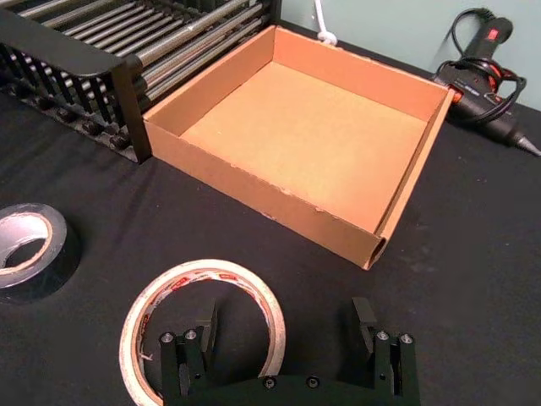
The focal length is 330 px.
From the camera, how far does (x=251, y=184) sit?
0.23 metres

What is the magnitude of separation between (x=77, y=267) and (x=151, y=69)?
0.15 meters

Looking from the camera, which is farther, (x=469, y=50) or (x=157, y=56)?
(x=469, y=50)

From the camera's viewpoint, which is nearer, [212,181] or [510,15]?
[212,181]

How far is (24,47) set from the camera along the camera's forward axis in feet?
0.71

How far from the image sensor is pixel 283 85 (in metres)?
0.36

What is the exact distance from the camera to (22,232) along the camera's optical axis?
8.57 inches

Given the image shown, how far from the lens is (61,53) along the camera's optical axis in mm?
213

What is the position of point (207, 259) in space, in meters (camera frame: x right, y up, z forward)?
(-0.044, -0.035, 0.227)

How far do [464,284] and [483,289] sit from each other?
13 mm

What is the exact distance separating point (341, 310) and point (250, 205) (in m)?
0.10

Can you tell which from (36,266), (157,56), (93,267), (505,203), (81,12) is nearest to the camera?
(36,266)

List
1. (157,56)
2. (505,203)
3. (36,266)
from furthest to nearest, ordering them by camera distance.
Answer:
1. (505,203)
2. (157,56)
3. (36,266)

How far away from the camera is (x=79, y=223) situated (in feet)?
0.78

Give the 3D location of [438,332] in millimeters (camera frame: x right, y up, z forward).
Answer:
(103, -78, 205)

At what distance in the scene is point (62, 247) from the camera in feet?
0.65

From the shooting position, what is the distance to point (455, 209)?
0.27 meters

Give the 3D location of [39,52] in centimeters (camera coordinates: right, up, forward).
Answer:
(-15.1, 10.1, 21.3)

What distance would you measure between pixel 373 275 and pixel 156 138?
7.55 inches

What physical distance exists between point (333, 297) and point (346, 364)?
0.135 ft

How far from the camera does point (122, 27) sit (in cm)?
39.5

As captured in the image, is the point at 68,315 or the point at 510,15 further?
the point at 510,15

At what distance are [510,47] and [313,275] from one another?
0.34m
